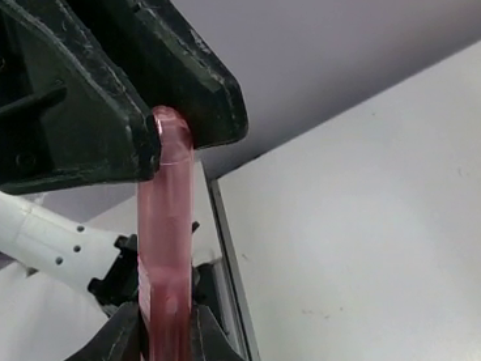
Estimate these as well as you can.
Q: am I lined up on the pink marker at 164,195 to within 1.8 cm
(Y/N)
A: N
